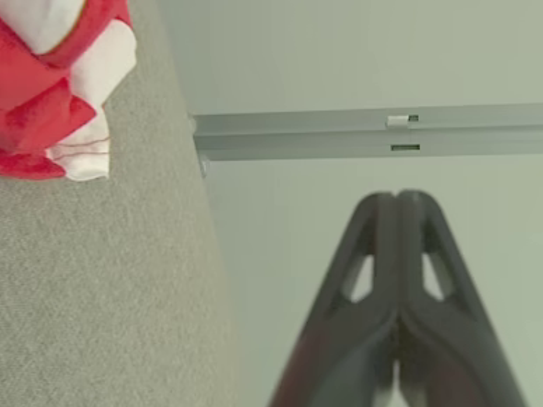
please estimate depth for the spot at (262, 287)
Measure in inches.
34.0 inches, roughly.
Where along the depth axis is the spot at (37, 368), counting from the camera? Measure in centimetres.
25.1 centimetres or so.
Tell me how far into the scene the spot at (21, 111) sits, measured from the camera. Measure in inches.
Depth: 7.6 inches.
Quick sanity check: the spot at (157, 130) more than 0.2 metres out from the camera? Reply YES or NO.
YES
